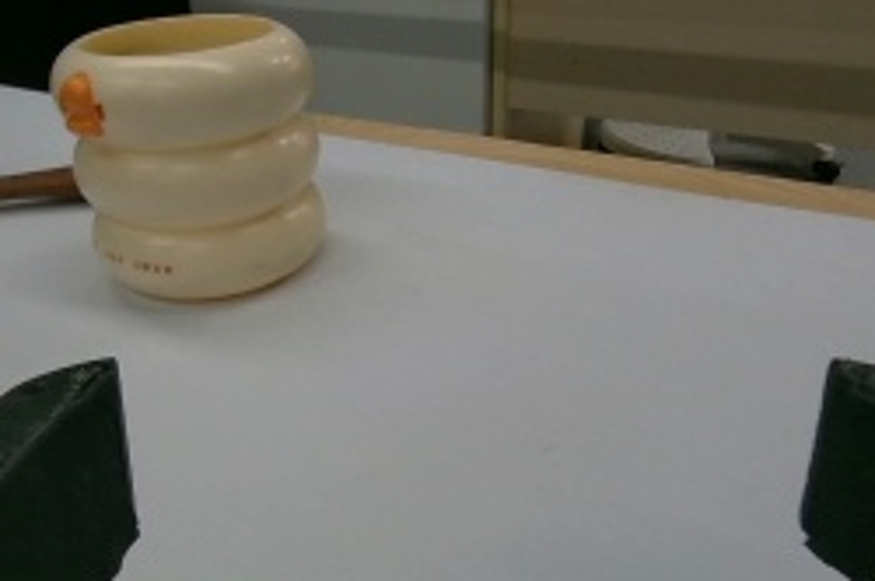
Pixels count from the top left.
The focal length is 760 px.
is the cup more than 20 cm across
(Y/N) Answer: N
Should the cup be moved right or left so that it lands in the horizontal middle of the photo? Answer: right
